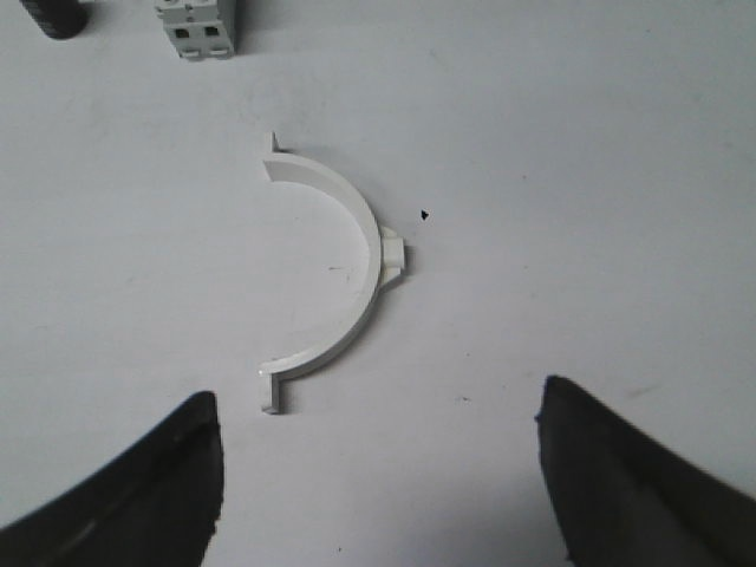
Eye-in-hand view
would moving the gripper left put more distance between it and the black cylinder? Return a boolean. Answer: false
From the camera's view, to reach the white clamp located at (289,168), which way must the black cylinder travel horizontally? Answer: right
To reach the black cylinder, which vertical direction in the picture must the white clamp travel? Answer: up
